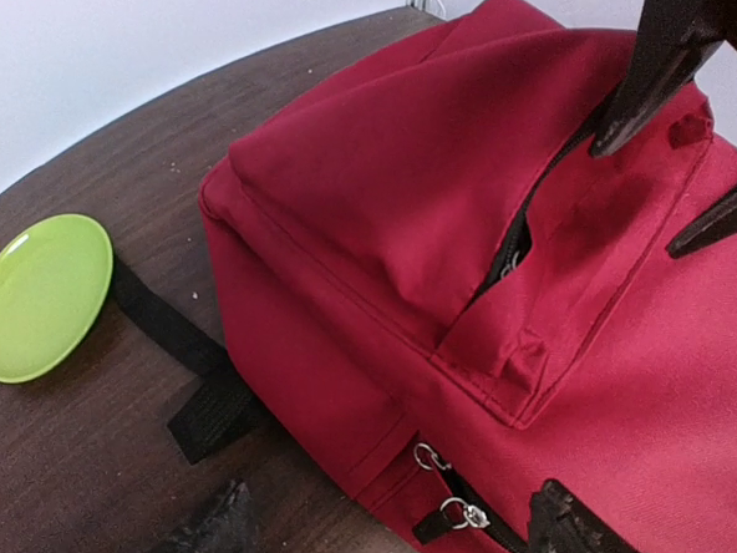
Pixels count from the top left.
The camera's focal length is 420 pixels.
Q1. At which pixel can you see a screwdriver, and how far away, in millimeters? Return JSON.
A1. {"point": null, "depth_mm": null}

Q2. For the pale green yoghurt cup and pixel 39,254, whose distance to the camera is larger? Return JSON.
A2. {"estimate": null}

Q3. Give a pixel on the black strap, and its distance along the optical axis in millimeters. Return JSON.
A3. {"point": [184, 363], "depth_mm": 248}

